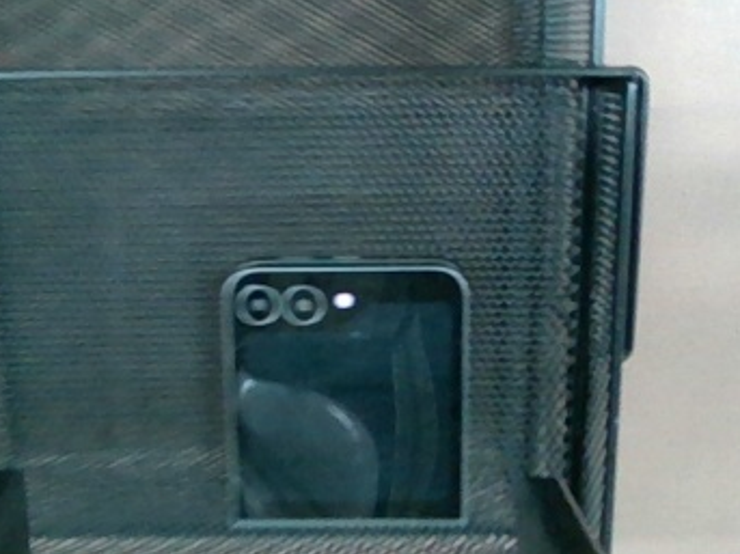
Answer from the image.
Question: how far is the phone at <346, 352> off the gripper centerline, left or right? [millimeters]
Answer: right by 15 mm

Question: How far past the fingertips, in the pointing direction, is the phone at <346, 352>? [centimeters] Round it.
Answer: 9 cm

